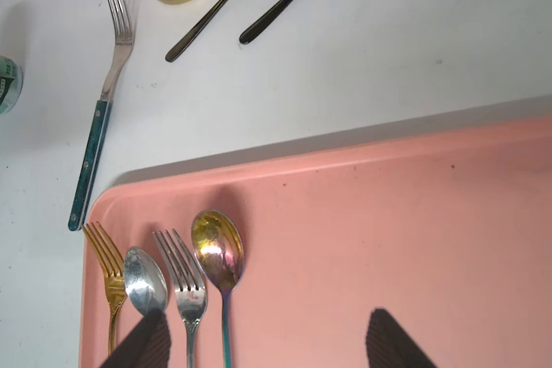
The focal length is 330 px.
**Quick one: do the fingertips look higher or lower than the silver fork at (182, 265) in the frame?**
Lower.

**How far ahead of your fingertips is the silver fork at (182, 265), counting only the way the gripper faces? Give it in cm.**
Roughly 11.5 cm.

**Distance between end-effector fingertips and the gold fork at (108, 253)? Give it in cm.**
Roughly 22.0 cm.

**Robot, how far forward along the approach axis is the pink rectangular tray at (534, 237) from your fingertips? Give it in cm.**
Roughly 7.1 cm.

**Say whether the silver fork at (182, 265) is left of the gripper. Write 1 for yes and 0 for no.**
1

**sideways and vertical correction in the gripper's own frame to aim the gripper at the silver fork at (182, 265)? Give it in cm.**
6.3 cm to the left, 9.8 cm down.

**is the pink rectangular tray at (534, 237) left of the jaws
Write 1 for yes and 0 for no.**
0

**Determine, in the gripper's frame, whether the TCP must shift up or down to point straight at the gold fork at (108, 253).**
Down.

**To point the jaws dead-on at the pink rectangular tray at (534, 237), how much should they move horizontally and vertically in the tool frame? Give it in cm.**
14.1 cm to the right, 3.2 cm down.

